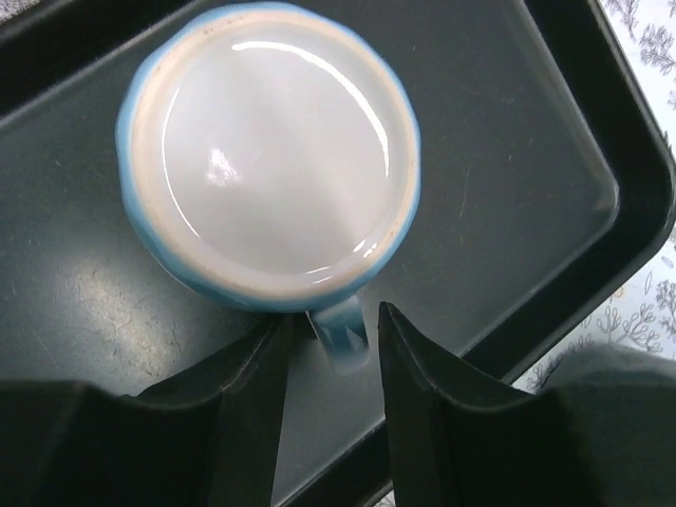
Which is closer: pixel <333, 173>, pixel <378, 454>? pixel <333, 173>
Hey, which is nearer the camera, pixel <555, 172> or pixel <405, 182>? pixel <405, 182>
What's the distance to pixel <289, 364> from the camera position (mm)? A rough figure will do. 199 mm
